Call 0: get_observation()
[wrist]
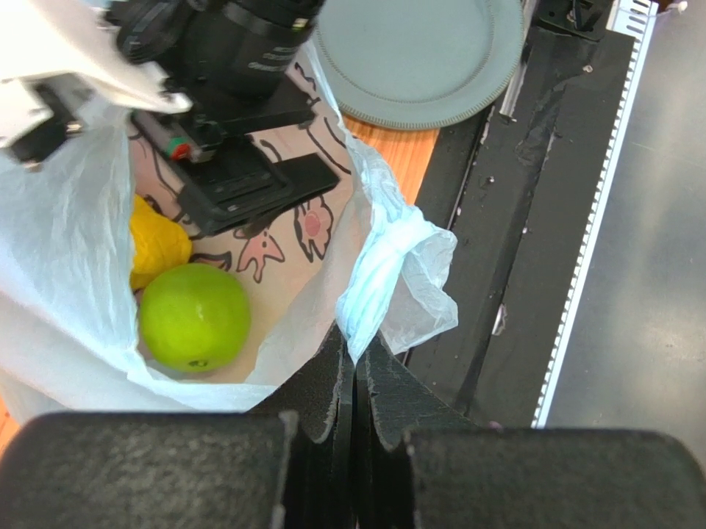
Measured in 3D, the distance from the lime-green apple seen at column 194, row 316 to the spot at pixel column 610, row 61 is 44.8 cm.
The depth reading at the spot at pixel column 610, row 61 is 45.9 cm.
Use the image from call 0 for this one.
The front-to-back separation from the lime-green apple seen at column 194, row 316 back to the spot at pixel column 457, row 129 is 11.5 cm.
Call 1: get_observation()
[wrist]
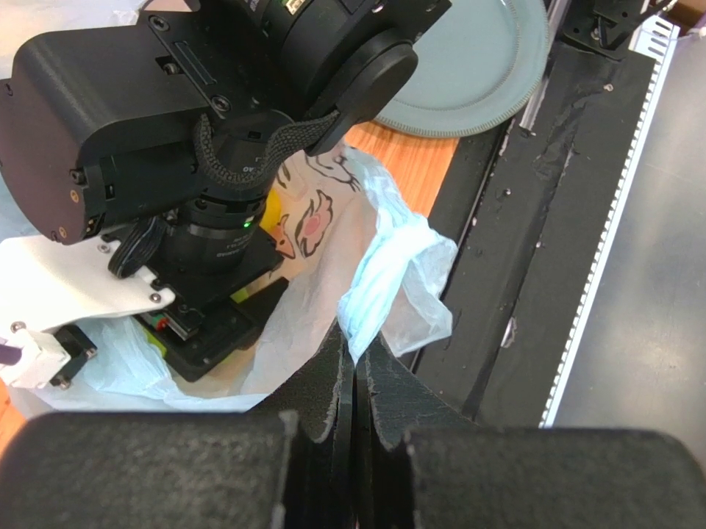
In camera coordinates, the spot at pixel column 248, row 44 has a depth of 18.2 cm.
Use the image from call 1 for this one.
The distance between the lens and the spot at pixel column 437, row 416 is 7.9 cm.
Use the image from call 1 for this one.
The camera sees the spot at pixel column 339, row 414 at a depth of 8.3 cm.
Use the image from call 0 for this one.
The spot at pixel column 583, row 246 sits 42.8 cm from the camera.
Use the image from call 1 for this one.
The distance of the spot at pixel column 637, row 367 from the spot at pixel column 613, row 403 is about 4.0 cm.
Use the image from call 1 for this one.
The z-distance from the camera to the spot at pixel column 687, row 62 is 47.5 cm.
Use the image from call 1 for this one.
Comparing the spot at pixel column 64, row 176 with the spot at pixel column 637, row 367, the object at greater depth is the spot at pixel column 637, row 367.
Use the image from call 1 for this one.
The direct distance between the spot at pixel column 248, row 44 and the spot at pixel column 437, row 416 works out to 15.9 cm.
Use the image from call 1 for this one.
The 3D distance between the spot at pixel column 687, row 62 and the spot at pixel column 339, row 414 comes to 56.7 cm.
